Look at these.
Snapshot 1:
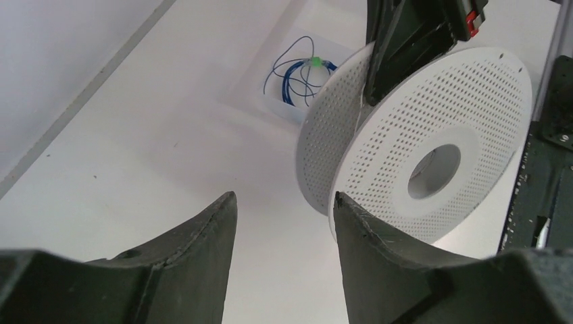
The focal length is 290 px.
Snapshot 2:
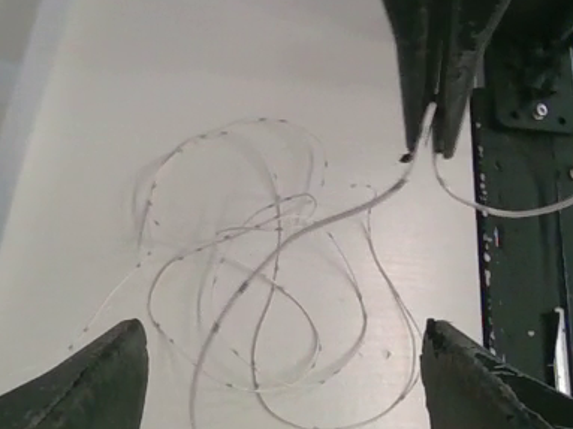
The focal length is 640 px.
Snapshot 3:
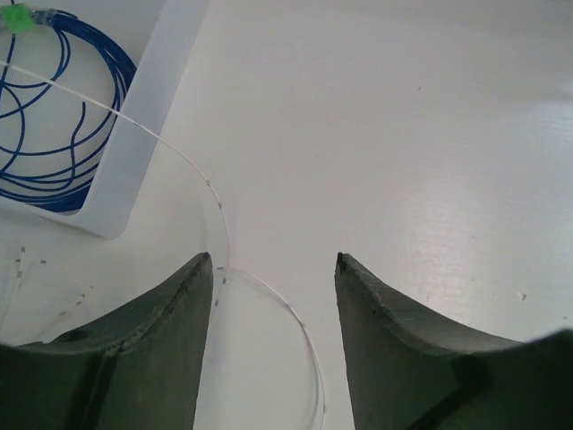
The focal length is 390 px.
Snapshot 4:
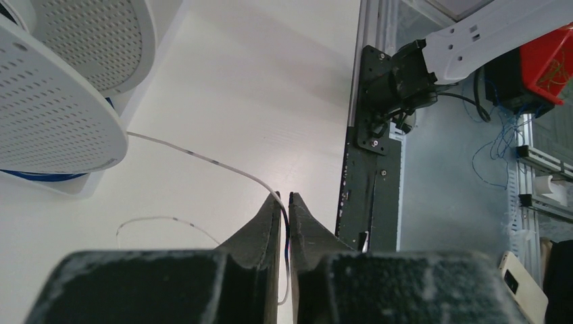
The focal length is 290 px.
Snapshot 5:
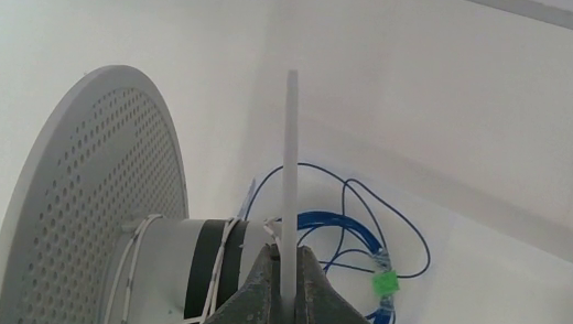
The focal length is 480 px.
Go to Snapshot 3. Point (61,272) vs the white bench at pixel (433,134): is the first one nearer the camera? Yes
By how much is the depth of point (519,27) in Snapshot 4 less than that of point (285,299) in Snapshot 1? 11.4 cm
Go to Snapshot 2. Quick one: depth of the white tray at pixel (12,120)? Around 40.3 cm
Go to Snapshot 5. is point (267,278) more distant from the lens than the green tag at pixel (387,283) No
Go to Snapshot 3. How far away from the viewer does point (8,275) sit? Around 22.6 cm
